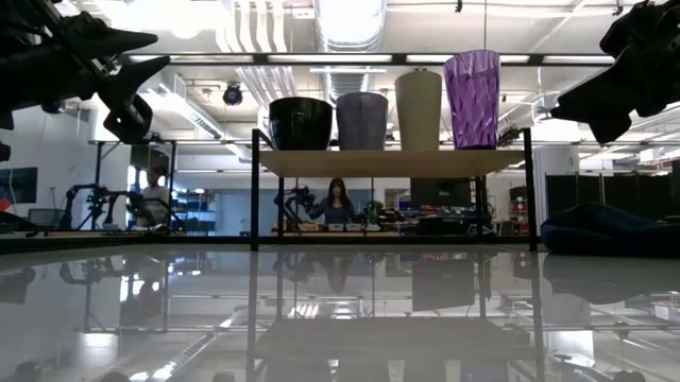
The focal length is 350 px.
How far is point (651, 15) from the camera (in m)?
0.35
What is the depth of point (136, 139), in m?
0.44
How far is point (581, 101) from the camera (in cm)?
36.5
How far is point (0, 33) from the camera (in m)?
0.38
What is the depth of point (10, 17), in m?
0.39
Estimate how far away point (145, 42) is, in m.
0.37
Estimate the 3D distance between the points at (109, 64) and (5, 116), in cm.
12.8
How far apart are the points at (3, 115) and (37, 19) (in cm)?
15.2
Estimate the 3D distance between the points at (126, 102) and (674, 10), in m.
0.55
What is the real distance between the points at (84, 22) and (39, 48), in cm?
6.5
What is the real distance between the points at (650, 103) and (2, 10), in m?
0.72
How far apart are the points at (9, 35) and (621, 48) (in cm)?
69.0
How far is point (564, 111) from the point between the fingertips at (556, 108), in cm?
1.7
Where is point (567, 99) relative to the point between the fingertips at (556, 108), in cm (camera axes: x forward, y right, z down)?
-1.8, 0.2, -0.6
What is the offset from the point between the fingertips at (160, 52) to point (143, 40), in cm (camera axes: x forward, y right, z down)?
-1.4, -1.1, -0.7
